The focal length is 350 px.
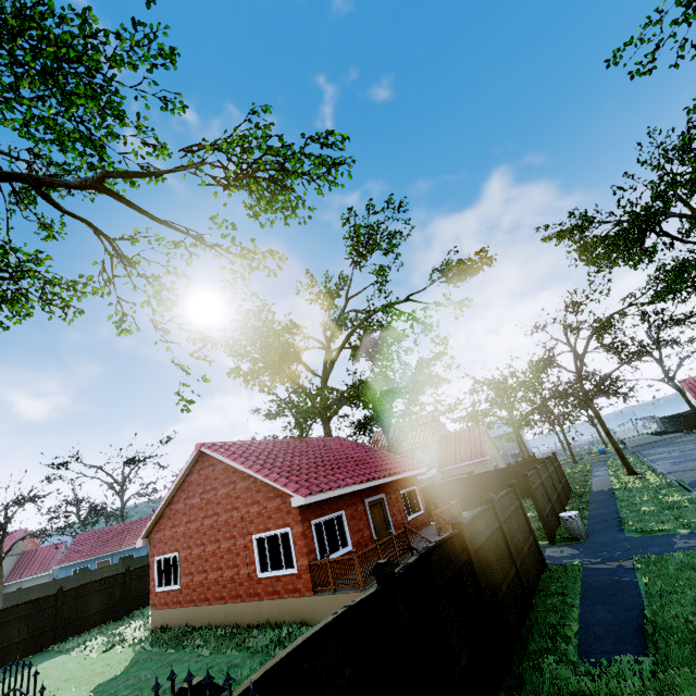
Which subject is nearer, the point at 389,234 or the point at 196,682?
the point at 196,682

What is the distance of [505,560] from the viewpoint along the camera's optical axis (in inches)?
326

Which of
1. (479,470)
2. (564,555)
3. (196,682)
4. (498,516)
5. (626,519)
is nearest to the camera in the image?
(196,682)

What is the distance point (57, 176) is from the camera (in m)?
24.4

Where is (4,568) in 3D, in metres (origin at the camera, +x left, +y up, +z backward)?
(44.37, -28.48, -45.00)

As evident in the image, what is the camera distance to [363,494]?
15.4 m

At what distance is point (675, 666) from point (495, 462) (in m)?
34.0

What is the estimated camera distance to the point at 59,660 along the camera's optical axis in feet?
48.2

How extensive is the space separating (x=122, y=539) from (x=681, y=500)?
5694 cm

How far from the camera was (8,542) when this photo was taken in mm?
46781

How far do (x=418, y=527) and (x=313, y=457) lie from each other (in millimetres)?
6750

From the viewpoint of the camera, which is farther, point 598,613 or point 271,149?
point 271,149

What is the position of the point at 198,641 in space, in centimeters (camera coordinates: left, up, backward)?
(523, -1024, -1216)

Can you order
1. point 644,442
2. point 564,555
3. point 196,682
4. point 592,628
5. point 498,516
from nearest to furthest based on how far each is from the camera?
point 196,682, point 592,628, point 498,516, point 564,555, point 644,442

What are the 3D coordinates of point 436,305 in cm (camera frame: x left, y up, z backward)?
(-854, 414, -3353)

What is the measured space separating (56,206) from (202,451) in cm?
1086

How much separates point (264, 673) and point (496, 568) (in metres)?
6.62

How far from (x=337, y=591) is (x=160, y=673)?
5.64 m

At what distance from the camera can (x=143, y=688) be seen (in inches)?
376

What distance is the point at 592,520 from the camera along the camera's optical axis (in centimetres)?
1498

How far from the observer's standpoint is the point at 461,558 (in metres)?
6.47

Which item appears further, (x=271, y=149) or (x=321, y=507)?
(x=271, y=149)

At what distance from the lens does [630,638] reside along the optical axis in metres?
6.44
